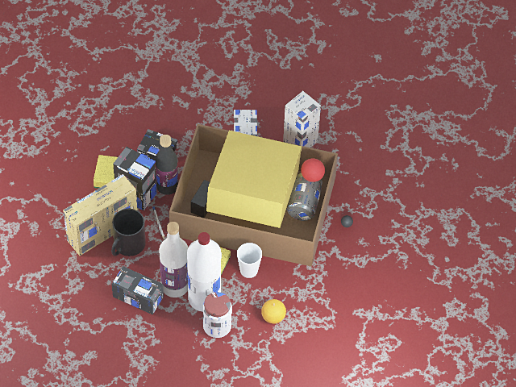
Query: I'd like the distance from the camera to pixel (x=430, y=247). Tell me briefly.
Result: Around 5.05 meters.
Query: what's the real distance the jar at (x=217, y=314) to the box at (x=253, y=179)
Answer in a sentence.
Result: It comes to 0.40 meters.
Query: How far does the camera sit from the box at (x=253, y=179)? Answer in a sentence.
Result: The camera is 4.95 meters from the box at (x=253, y=179).
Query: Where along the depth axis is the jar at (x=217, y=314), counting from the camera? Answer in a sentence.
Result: The depth is 4.78 meters.
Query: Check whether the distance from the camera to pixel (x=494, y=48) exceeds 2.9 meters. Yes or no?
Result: yes
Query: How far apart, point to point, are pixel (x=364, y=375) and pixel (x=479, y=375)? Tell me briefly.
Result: Somewhere around 0.30 meters.
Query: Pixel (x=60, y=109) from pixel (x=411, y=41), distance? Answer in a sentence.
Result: They're about 1.05 meters apart.
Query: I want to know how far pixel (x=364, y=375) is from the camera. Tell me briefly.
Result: Depth: 4.83 meters.
